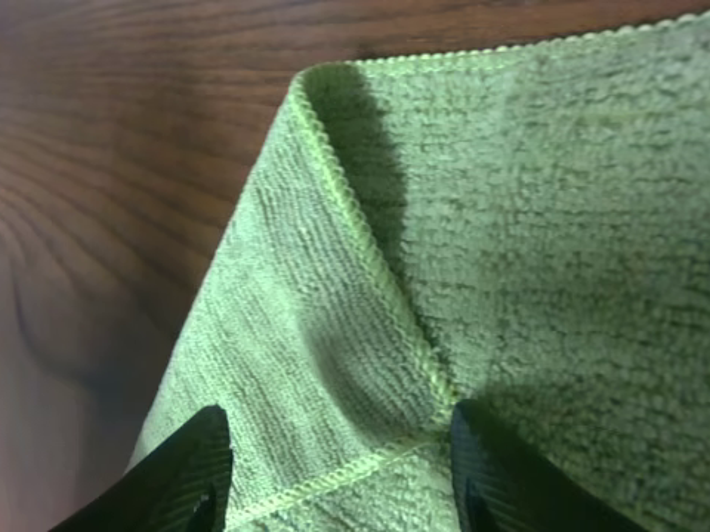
The lime-green cloth at (518, 235): still ahead of the fingertips after they advance 3 cm in the direction they face? (yes/no) No.
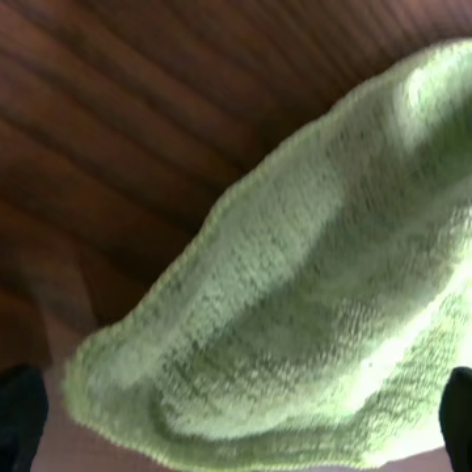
The cloth at (359, 279): still ahead of the fingertips after they advance 2 cm in the direction they face? (yes/no) Yes.
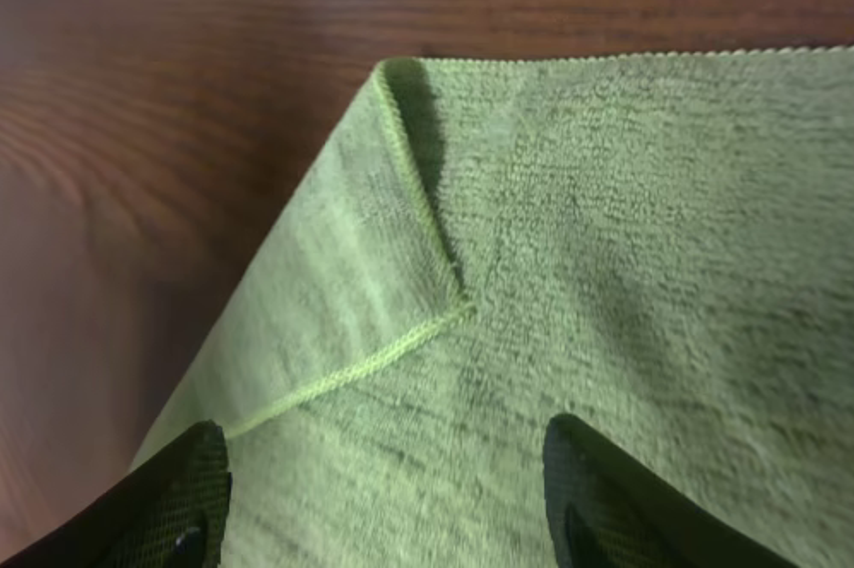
The lime-green cloth at (606, 240): still ahead of the fingertips after they advance 9 cm in the direction they face? (yes/no) No.
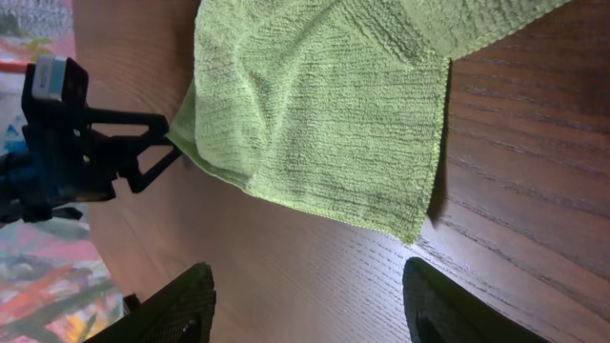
The lime-green cloth at (308, 122): still ahead of the fingertips after they advance 10 cm in the direction they face? (yes/no) Yes.
